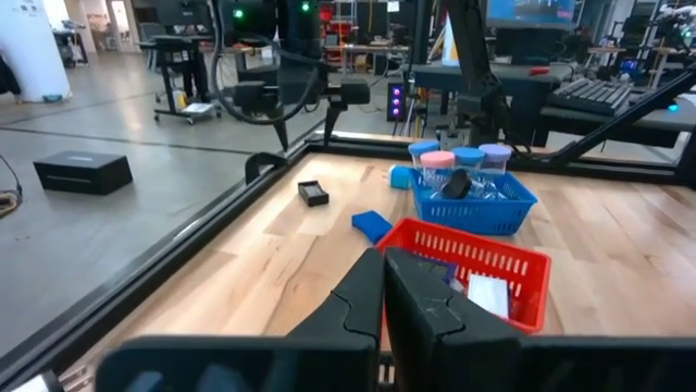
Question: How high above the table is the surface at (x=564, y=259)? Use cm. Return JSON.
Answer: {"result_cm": 0.0}

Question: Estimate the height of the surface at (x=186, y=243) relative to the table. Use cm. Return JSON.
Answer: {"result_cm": 1.5}

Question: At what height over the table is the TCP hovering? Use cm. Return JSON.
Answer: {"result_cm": 18.8}

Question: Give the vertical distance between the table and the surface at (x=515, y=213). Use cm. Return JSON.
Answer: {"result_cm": 3.7}

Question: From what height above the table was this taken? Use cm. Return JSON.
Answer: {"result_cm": 25.4}

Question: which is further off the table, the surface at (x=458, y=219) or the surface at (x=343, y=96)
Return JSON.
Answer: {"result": "surface at (x=343, y=96)"}

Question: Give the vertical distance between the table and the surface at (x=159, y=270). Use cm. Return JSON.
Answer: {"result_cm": 1.5}

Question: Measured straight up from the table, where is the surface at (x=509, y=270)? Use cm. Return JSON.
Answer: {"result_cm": 3.4}

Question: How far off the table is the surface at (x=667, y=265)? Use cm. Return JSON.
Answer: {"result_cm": 0.0}

